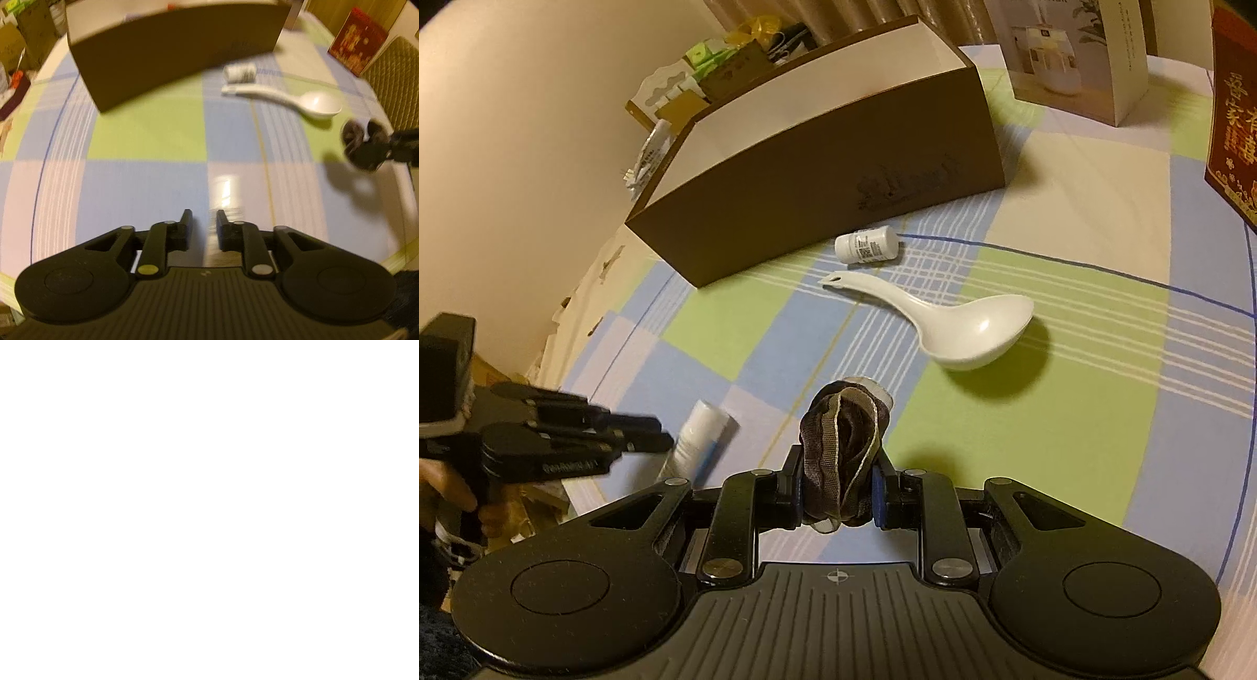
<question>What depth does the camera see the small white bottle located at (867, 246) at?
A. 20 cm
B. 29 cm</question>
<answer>B</answer>
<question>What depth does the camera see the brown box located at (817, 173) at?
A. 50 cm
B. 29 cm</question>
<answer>B</answer>
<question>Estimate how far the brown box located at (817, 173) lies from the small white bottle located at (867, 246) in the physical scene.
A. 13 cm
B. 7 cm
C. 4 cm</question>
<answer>B</answer>
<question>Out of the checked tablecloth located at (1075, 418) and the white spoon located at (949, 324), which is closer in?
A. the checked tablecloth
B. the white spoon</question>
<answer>A</answer>
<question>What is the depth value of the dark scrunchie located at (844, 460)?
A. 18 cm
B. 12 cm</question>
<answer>B</answer>
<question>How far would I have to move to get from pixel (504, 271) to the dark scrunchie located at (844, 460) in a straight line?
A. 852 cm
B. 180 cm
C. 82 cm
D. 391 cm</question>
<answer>B</answer>
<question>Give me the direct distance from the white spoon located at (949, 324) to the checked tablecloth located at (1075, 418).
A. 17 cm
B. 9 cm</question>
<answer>B</answer>
